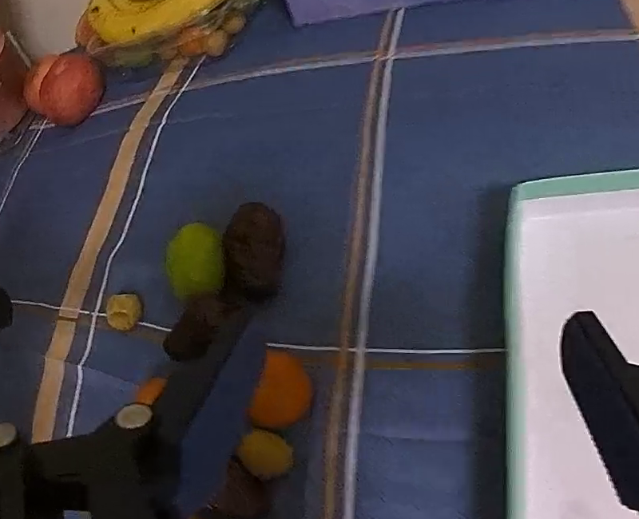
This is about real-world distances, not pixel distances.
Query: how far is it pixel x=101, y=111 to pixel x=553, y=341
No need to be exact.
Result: ~19 inches
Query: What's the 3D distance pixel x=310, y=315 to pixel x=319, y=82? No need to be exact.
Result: ~7 inches
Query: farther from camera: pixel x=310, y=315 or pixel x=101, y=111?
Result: pixel x=101, y=111
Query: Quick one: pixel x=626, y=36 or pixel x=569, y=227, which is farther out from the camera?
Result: pixel x=626, y=36
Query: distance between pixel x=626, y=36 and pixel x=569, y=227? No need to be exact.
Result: ~7 inches
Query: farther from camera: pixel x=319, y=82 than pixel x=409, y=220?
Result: yep
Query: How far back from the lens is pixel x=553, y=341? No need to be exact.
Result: ~8 inches
